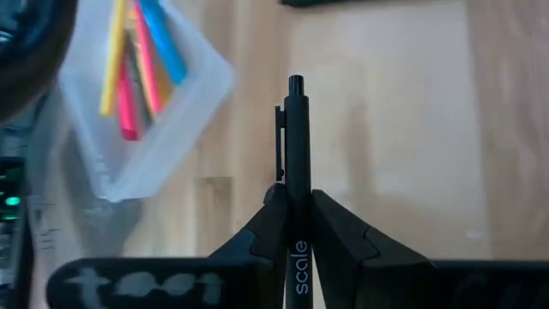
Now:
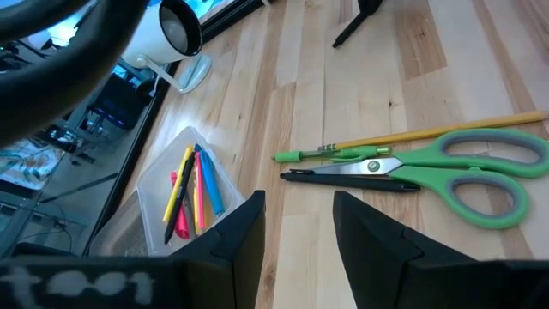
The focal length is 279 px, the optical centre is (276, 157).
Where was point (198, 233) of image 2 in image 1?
[154, 120]
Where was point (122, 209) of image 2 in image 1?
[50, 103]
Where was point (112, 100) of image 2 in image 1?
out of view
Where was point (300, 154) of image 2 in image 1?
out of view
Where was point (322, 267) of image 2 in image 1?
[378, 151]
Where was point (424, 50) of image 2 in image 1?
out of view
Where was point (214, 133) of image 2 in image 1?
out of view
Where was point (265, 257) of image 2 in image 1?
[267, 144]
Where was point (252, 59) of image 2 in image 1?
out of view
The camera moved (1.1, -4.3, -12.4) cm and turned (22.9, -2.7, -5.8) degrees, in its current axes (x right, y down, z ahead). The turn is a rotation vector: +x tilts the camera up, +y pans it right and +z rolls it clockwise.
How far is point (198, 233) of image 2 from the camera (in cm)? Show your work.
Match in image 1: (154, 120)
Lens distortion: small
With the camera's turn undone = (154, 120) rotated by (-22.9, 2.7, 5.8) degrees = (166, 221)
Shift in x = 166 - 198 = -32 px
Pixels from centre = 166 - 276 = -110 px
Depth = (focal length * move right - pixels from centre * move ahead) / shift = (279 * 1.1 - (-110) * (-12.4)) / (-32) = (306.9 - 1364) / (-32) = -1057.1 / (-32) = 33.0 cm
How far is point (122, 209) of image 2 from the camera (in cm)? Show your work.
Match in image 1: (50, 103)
Lens distortion: small
With the camera's turn undone = (50, 103) rotated by (-22.9, 2.7, 5.8) degrees = (74, 195)
Shift in x = 74 - 122 = -48 px
Pixels from centre = 74 - 276 = -202 px
Depth = (focal length * move right - pixels from centre * move ahead) / shift = (279 * 1.1 - (-202) * (-12.4)) / (-48) = (306.9 - 2504.8) / (-48) = -2197.9 / (-48) = 45.8 cm
